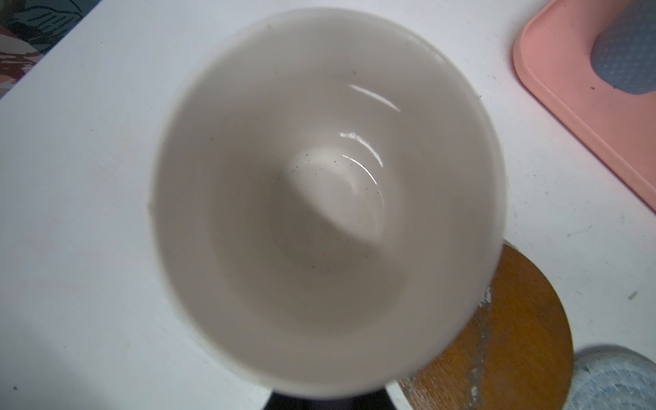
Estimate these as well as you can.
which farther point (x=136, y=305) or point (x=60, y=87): point (x=60, y=87)
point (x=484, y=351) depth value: 13.4 centimetres
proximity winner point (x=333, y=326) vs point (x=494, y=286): point (x=333, y=326)
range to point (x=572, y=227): 15.9 centimetres
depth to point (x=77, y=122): 16.5 centimetres
